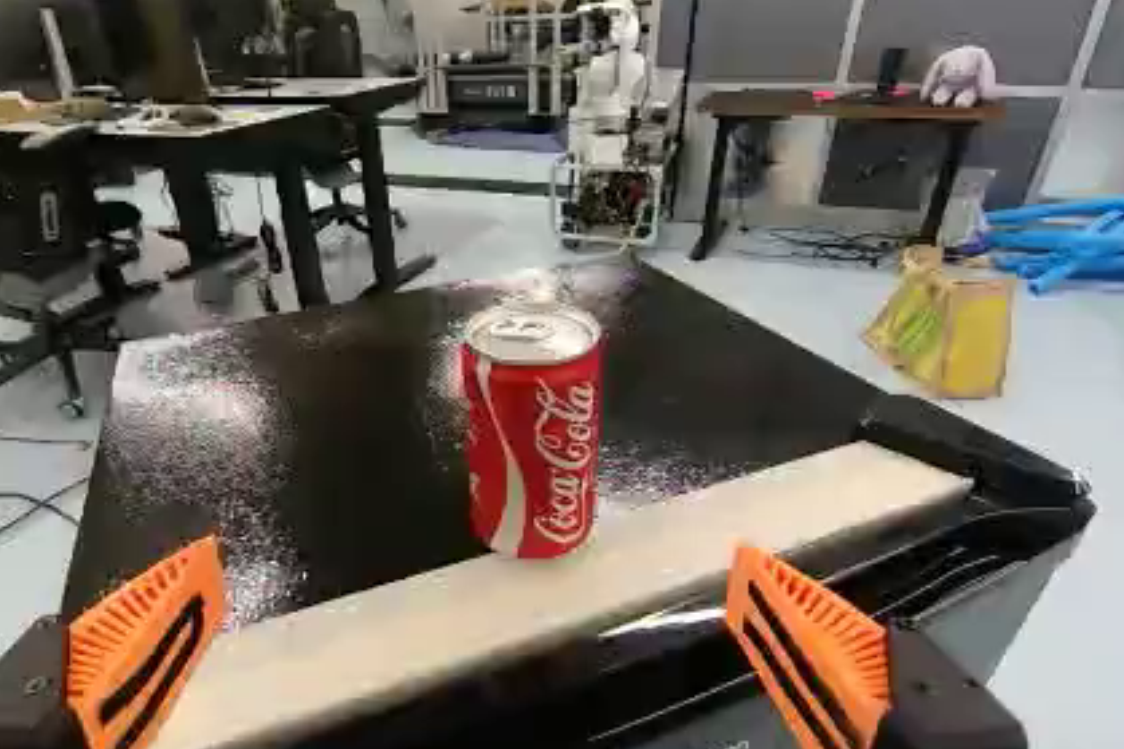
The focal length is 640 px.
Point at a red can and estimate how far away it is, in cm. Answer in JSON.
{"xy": [529, 355], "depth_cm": 23.7}
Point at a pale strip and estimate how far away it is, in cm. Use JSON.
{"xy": [272, 680], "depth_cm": 25.0}
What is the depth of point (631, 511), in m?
0.315
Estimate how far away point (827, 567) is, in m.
0.294
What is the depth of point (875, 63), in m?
2.790
